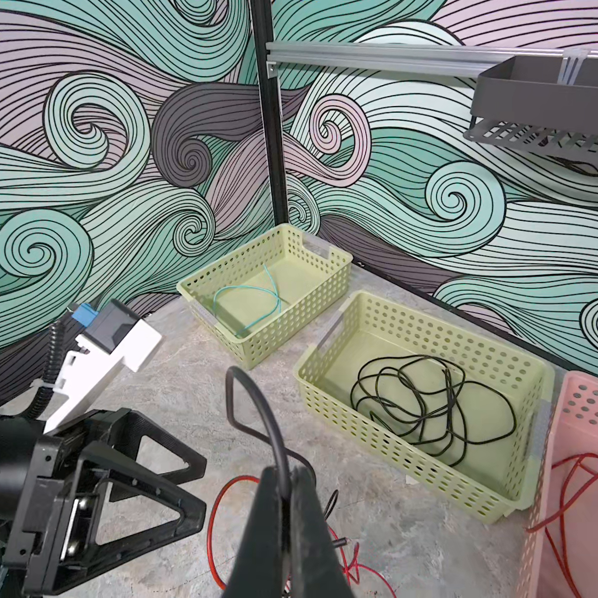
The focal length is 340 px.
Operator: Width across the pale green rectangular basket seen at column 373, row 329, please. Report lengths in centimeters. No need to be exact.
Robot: 22 cm
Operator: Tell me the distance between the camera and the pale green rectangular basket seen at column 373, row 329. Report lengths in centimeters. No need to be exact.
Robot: 61 cm
